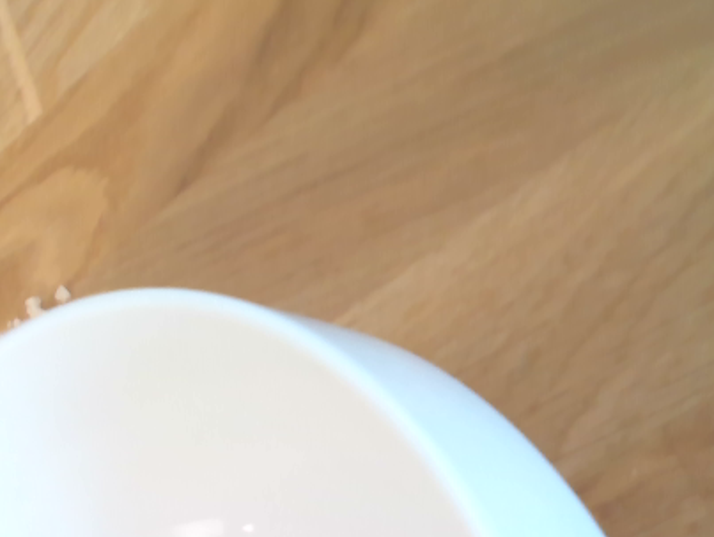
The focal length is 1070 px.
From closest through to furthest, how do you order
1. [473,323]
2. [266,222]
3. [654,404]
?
[654,404], [473,323], [266,222]

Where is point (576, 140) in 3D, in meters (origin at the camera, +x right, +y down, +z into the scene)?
(0.039, -0.023, 0.193)

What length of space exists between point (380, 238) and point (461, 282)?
0.021m

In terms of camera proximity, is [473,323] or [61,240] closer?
[473,323]

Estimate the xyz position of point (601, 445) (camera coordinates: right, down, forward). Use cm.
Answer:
(4.0, 2.9, 17.6)

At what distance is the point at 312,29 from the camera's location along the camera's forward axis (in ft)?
0.768

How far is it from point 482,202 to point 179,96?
0.087 meters

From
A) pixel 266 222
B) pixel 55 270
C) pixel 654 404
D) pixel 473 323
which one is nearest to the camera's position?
pixel 654 404

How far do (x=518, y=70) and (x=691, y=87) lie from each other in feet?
0.109

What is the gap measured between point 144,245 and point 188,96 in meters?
0.036

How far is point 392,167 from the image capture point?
21.3 centimetres

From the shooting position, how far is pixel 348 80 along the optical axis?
0.738ft

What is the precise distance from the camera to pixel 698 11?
187 mm

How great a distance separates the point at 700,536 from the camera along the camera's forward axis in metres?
0.163

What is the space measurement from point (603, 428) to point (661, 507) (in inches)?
0.62

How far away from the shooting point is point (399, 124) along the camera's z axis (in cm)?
21.5

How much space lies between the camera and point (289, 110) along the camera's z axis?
23.2cm

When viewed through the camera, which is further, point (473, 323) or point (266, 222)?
point (266, 222)

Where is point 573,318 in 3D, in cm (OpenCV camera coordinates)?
(3.7, 0.8, 18.4)

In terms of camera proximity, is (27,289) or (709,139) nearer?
(709,139)

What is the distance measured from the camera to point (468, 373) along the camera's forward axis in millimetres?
192

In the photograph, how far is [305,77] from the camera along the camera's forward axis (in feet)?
0.760
